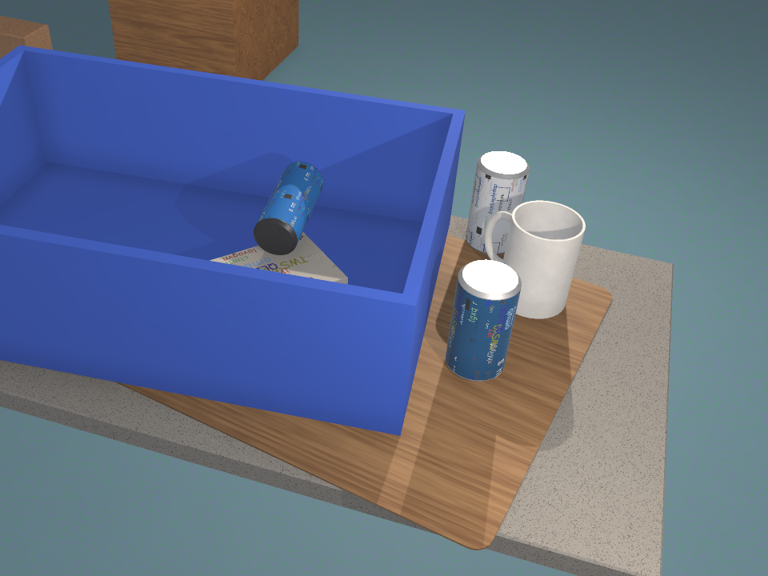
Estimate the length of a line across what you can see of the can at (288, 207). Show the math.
Physical size: about 5.1 cm
Edge pixels: (269, 198), (308, 217)
Size in pixels = sqrt((308 - 269)^2 + (217 - 198)^2) = 43 px
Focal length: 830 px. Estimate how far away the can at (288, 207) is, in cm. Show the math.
Depth = focal length * physical size / size in pixels = 830 * 5.1 / 43 = 98.4 cm
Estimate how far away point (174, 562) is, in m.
1.423
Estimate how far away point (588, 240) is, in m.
2.286
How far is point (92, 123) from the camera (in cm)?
114.9
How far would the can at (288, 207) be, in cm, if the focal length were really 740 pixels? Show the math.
Depth = focal length * physical size / size in pixels = 740 * 5.1 / 43 = 87.8 cm
